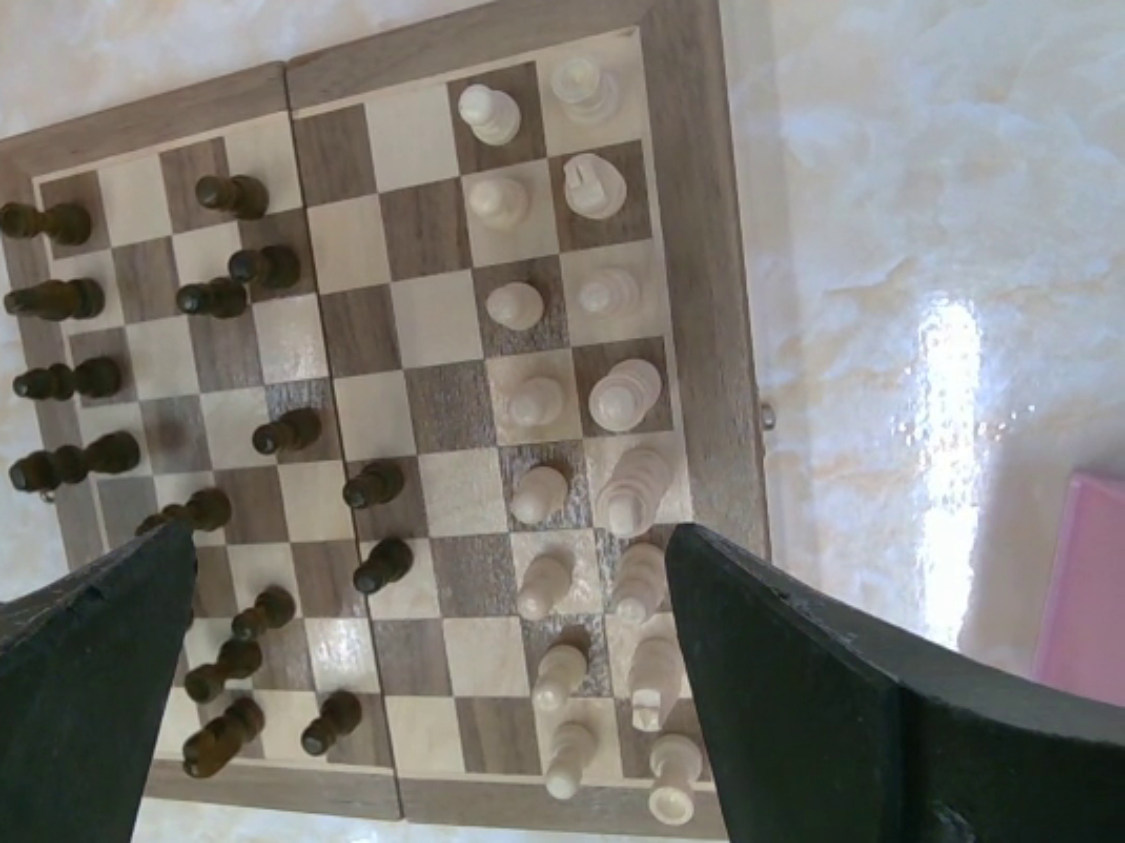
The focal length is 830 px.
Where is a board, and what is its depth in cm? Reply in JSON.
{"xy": [383, 339], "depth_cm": 29.2}
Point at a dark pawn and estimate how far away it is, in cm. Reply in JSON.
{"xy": [390, 560], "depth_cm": 29.2}
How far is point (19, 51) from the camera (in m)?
0.353
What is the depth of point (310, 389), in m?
0.305
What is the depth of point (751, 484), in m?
0.262
